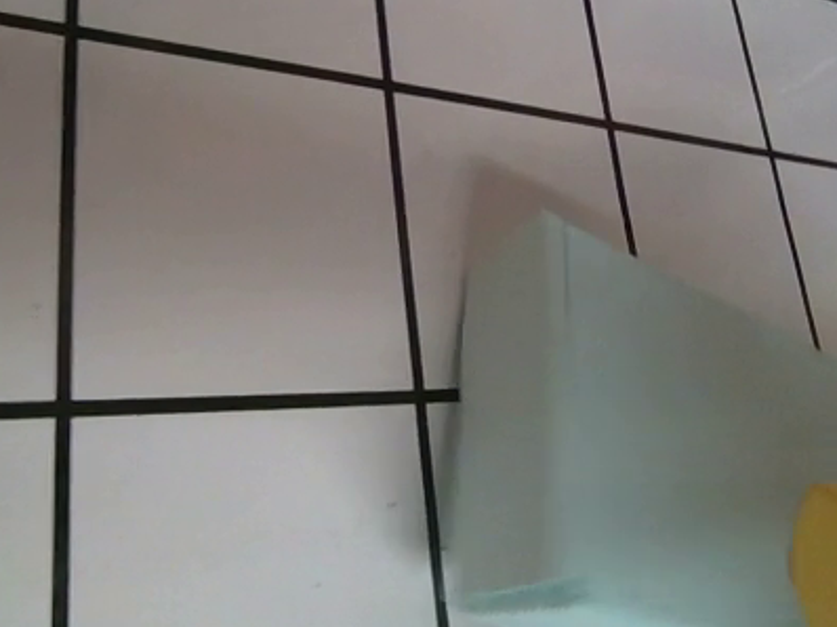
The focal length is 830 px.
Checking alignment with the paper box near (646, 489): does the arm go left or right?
right
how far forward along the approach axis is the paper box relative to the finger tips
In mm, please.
88 mm
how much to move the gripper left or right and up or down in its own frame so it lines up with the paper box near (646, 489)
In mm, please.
68 mm right, 81 mm down
